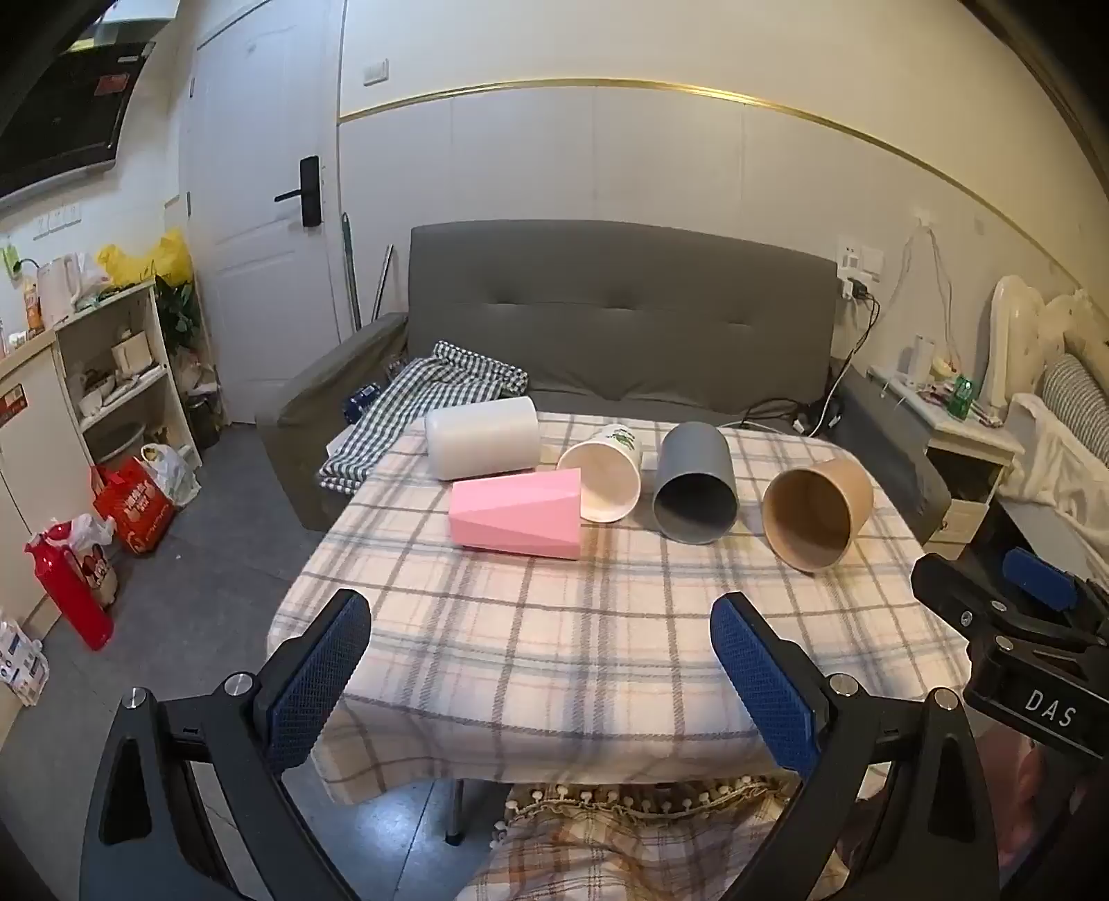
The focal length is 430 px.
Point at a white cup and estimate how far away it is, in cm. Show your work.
Location: (610, 461)
Edges: (590, 438), (627, 513)
Apparent size = √((627 − 590)² + (513 − 438)²) = 84 px
Actual size ≈ 7.0 cm
Distance from the camera = focal length × actual size ÷ apparent size = 430 × 7.0 ÷ 84 = 35.8 cm
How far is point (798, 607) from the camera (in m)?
0.271
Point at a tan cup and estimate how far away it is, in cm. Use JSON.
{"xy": [814, 508], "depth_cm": 34.8}
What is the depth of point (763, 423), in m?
0.946
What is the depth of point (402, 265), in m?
1.142
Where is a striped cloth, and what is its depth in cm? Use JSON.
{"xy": [456, 376], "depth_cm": 102.2}
